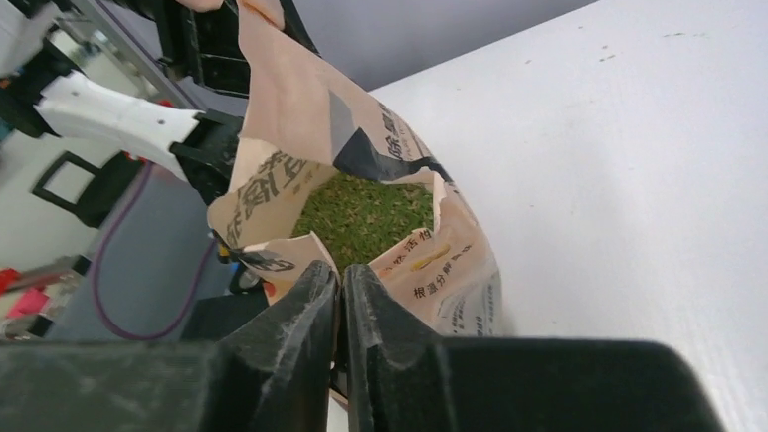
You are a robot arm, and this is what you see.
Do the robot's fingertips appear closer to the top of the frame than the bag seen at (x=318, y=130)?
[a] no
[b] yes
a
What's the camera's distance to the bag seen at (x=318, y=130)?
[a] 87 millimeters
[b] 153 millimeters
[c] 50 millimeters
b
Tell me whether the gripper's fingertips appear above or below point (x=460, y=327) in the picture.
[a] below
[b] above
b
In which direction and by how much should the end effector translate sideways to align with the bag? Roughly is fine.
Left: 7 millimeters
